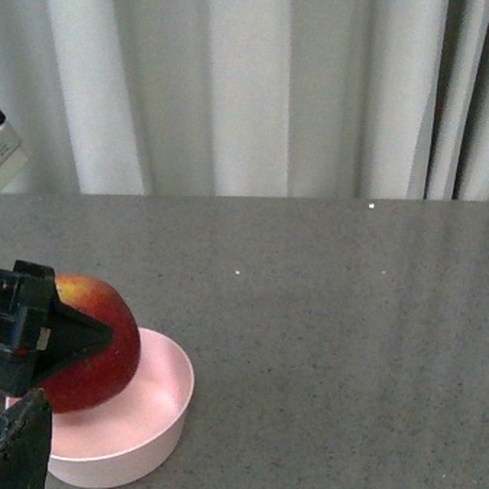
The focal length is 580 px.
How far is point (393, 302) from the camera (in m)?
0.535
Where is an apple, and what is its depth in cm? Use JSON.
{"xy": [88, 382], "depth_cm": 35.0}
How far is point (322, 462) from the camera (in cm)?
38.0
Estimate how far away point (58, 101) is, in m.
0.707
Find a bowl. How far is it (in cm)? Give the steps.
Pixel: (101, 443)
Opposite edges: (65, 482), (188, 359)
Size in the image = √((188 − 65)² + (482 − 359)²) = 174 px
Actual size ≈ 11.1 cm
Depth = focal length × actual size / size in the image = 580 × 11.1 / 174 = 37.0 cm
